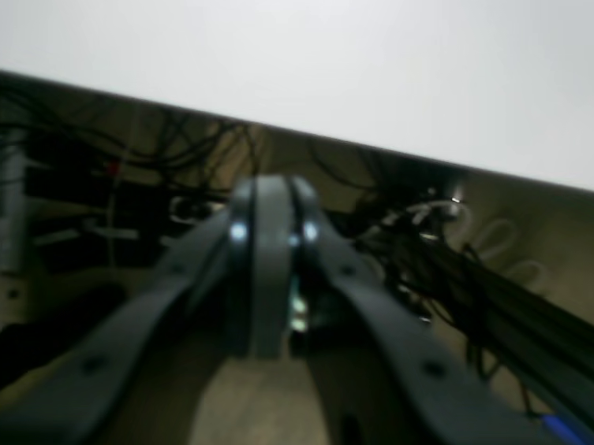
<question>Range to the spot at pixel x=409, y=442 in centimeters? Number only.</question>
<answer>6.1</answer>
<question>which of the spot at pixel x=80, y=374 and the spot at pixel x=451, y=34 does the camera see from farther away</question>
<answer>spot at pixel x=451, y=34</answer>
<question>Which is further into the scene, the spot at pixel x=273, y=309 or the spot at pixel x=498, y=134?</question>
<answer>spot at pixel x=498, y=134</answer>
